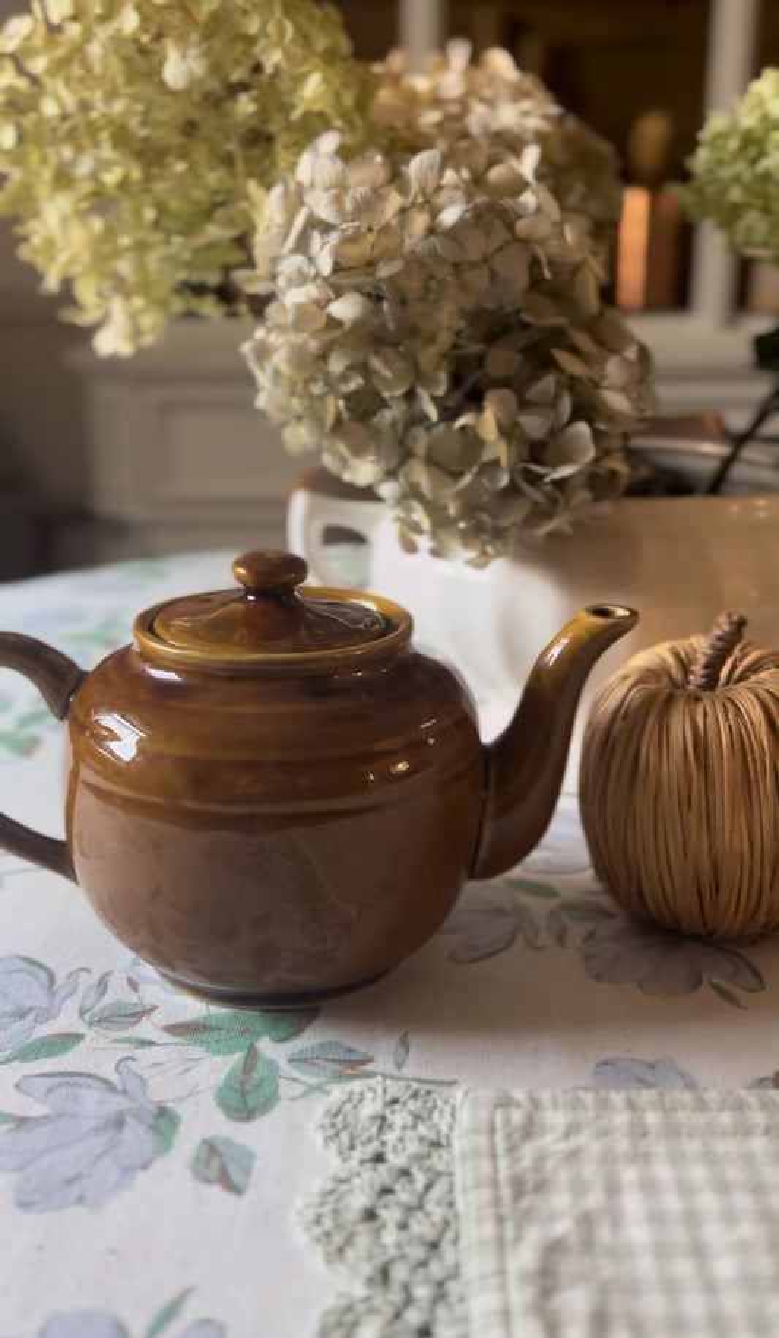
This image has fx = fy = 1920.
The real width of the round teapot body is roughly 13.9 centimeters.
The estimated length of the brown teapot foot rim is 7.6 centimeters.
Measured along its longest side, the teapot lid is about 9.2 centimeters.
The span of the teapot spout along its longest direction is 10.9 centimeters.
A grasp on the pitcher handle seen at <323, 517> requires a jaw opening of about 4.3 centimeters.
